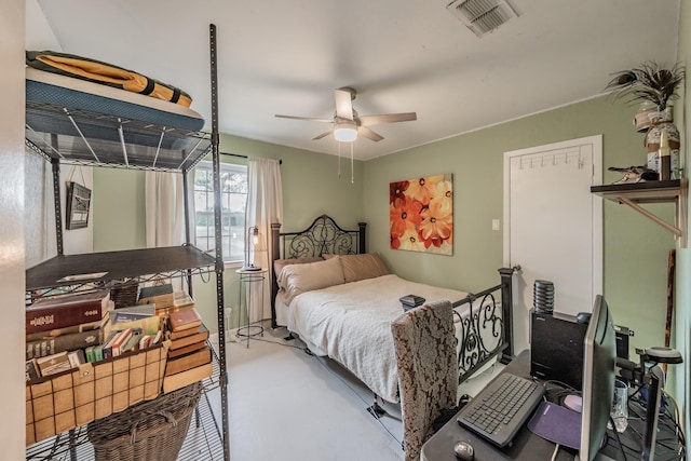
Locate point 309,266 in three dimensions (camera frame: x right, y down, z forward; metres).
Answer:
(-0.46, 0.45, 3.31)

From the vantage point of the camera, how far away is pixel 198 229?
3.17 m

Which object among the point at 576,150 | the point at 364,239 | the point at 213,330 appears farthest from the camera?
the point at 364,239

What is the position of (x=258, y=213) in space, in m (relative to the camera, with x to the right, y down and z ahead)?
(-1.12, -0.22, 3.39)

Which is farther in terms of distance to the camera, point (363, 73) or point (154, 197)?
point (154, 197)

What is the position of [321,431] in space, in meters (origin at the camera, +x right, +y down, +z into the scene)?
(-0.17, 1.39, 1.82)

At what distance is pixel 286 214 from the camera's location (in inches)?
146

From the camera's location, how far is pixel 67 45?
5.15 feet

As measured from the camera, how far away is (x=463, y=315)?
227 cm

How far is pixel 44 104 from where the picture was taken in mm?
714

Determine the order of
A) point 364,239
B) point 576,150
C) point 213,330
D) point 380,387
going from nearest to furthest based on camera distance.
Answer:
1. point 380,387
2. point 576,150
3. point 213,330
4. point 364,239

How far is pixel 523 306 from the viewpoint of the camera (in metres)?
2.72

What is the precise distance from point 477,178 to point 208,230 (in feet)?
10.7

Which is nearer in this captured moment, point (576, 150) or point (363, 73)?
point (363, 73)

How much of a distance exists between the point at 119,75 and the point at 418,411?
1677 mm

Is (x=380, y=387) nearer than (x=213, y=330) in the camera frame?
Yes

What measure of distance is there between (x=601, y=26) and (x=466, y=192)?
1.82 metres

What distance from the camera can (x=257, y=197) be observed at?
336cm

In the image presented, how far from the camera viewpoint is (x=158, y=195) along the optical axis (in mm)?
2689

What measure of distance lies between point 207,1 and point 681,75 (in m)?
2.22

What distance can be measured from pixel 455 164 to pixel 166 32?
2962mm

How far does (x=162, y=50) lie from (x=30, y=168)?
3.44 feet

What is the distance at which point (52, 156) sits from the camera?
1.29m
